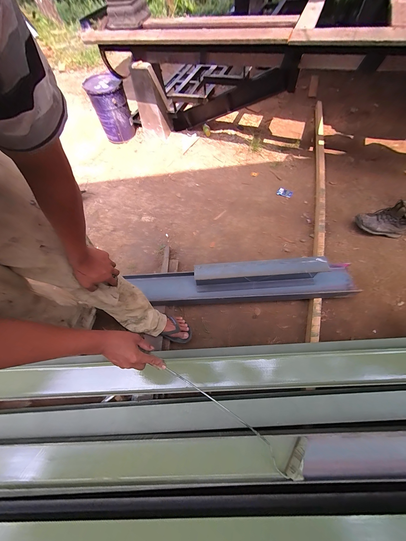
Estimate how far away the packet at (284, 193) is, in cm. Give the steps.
Endpoints: (277, 190), (292, 195)
True span: about 11.6 cm
Span in pixels = sqrt((292 - 277)^2 + (195 - 190)^2) = 16 px
Focal length: about 190 px
Distance = focal length * true span / span in pixels = 190 * 11.6 / 16 = 137.8 cm
